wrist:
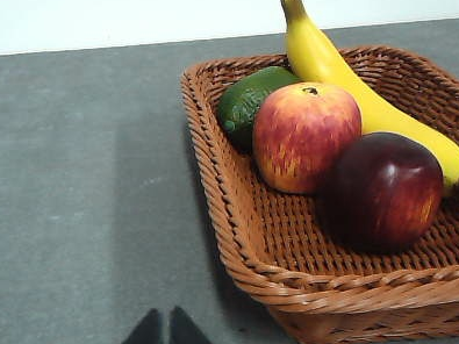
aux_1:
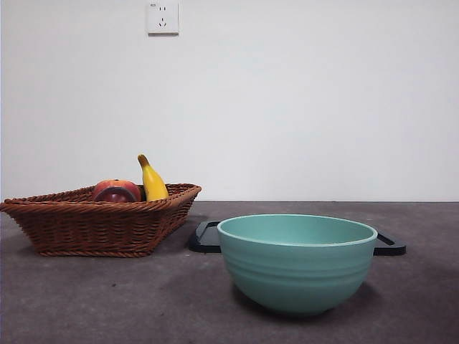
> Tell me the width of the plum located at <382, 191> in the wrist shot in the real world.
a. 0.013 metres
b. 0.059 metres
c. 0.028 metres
b. 0.059 metres
